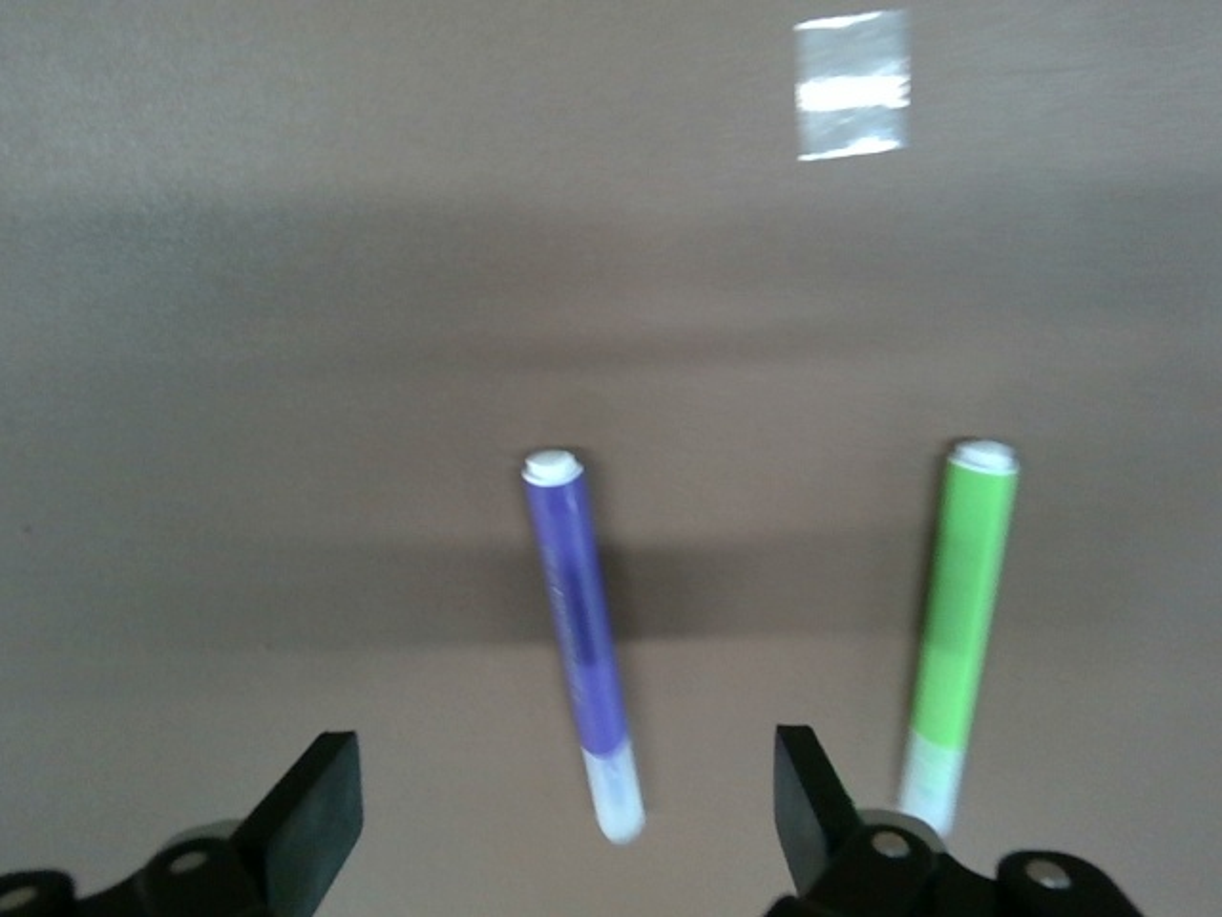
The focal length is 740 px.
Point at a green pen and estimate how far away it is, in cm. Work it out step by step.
Location: (982, 467)
Edge pixels: (927, 631), (985, 641)
Span in pixels = √((985 - 927)² + (641 - 631)²) = 59 px
Real span ≈ 1.7 cm
Distance = focal length · real span / span in pixels = 740 · 1.7 / 59 = 21.3 cm
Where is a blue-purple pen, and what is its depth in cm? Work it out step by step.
Location: (554, 472)
Edge pixels: (560, 651), (611, 641)
Span in pixels = √((611 - 560)² + (651 - 641)²) = 52 px
Real span ≈ 1.5 cm
Distance = focal length · real span / span in pixels = 740 · 1.5 / 52 = 21.3 cm
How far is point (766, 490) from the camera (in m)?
0.211
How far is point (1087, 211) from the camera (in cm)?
18.4
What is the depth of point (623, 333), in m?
0.195
